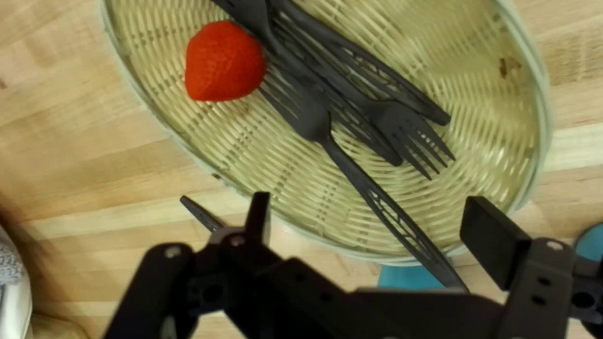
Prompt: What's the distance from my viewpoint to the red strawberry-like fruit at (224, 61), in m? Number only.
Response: 0.189

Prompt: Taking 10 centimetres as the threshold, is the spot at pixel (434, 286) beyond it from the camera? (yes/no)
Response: Yes

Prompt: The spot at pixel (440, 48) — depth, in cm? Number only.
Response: 19.2

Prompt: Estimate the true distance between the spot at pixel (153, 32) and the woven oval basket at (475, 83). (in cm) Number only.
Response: 19.4

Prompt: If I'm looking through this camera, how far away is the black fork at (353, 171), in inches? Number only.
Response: 8.2

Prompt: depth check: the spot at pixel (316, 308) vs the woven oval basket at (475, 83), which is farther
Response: woven oval basket at (475, 83)

